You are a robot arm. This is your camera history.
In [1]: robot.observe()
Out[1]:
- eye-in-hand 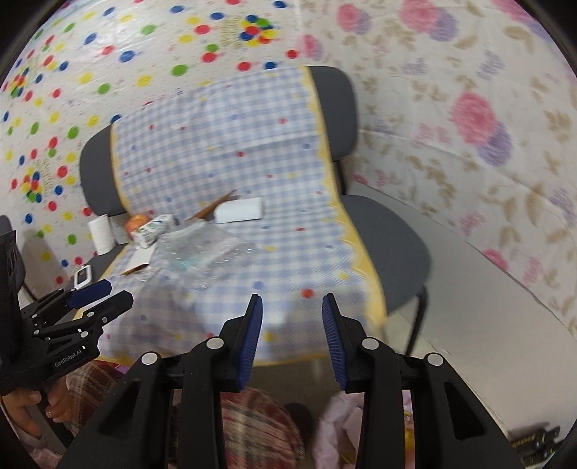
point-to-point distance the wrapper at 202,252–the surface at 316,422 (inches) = 21.3
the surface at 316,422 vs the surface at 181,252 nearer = surface at 181,252
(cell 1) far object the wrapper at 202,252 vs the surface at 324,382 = surface at 324,382
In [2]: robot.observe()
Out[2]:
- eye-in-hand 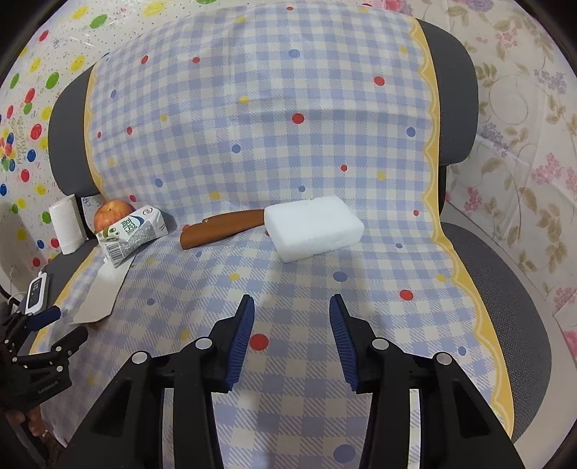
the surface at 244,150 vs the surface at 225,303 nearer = surface at 225,303
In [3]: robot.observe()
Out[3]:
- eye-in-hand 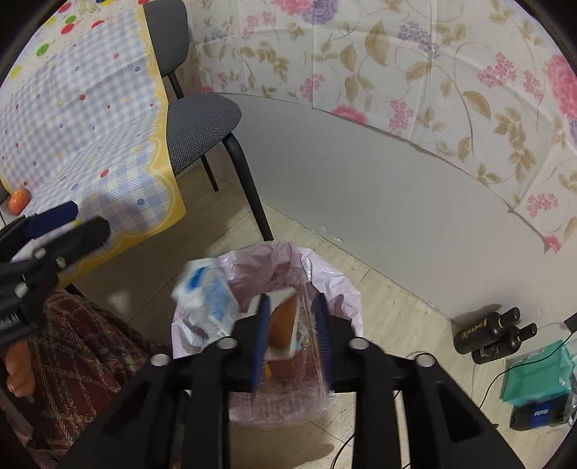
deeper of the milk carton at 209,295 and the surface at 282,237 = surface at 282,237
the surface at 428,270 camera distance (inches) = 18.8
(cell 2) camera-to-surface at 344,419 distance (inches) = 4.5
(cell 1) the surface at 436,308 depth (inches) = 21.4
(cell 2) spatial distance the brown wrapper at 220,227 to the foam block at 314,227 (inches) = 4.9
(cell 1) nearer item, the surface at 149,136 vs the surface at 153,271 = surface at 153,271
